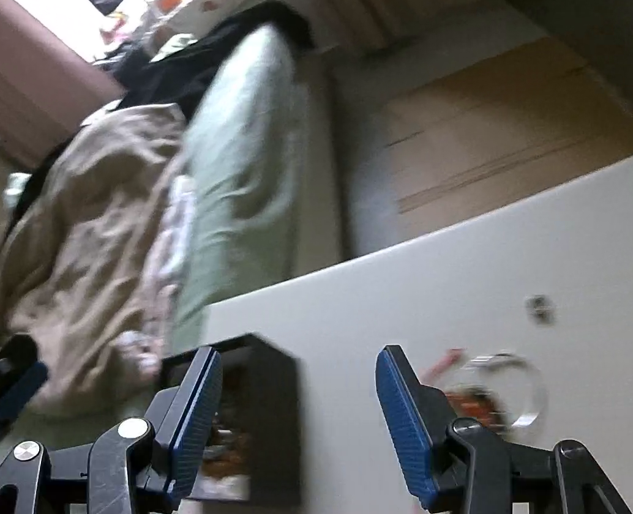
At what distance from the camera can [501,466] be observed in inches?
2.46

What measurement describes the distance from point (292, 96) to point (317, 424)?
843 mm

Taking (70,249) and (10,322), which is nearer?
(70,249)

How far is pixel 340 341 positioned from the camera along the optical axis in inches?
10.81

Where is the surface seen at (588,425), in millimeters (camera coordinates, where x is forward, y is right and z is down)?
(150, 148, 90)

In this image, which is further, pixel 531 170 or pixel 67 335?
pixel 531 170

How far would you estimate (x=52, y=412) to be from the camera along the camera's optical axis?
1.283 feet

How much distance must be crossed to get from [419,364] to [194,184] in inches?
19.11

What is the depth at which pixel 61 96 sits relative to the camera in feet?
4.74

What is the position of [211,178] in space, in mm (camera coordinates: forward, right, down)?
(574, -165, -125)

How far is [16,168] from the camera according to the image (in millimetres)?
1749

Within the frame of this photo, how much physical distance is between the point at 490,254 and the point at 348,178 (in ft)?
2.88

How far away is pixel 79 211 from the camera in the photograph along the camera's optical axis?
0.57m

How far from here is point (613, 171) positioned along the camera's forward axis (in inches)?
8.04

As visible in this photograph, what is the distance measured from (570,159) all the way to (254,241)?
71.5 centimetres

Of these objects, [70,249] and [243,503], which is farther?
[70,249]

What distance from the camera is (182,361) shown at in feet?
0.93

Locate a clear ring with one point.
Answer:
(515, 384)
